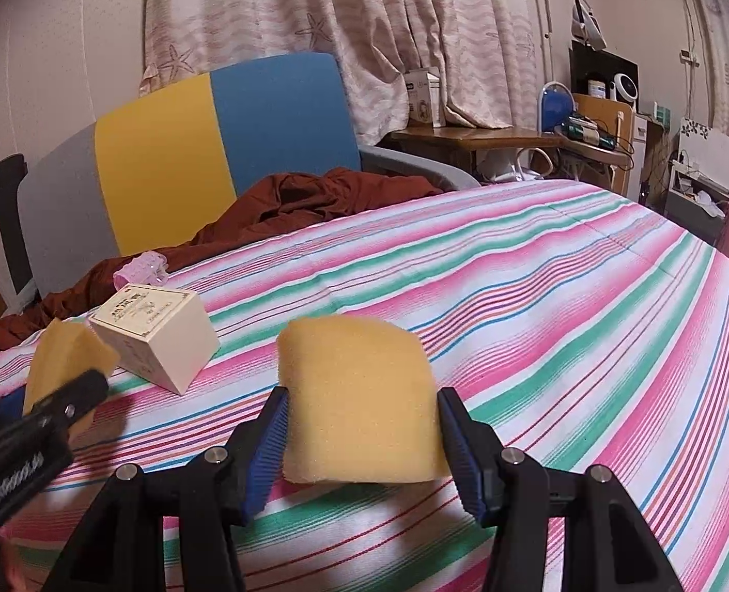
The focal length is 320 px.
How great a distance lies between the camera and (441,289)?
0.801 feet

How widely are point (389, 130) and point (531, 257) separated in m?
0.94

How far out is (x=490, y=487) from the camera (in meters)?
0.07

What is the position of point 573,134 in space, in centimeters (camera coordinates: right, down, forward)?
(101.8, -80.1, 115.7)

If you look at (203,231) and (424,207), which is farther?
(203,231)

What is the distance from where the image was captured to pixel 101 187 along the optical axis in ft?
2.03

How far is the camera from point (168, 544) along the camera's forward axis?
0.309 feet

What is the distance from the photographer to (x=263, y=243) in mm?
362

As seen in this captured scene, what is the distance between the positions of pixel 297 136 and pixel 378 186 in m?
0.40

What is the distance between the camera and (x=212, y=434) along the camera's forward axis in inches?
6.05

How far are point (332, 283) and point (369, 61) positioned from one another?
1.04m

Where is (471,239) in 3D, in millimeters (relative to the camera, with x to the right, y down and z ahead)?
(109, -58, 306)

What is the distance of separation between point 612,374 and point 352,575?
0.18 meters

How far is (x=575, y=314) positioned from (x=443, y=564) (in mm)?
189

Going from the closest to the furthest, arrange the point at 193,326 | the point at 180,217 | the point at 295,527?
the point at 295,527
the point at 193,326
the point at 180,217

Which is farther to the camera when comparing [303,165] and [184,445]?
[303,165]

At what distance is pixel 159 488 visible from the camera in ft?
0.20

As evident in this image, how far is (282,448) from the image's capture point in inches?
3.78

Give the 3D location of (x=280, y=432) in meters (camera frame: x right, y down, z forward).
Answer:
(-0.028, 0.046, 0.097)

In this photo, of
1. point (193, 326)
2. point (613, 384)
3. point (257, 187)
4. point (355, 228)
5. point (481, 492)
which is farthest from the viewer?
point (257, 187)

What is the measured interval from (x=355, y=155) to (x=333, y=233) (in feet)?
2.08

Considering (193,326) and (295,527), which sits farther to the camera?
(193,326)

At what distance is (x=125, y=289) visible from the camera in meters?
0.21
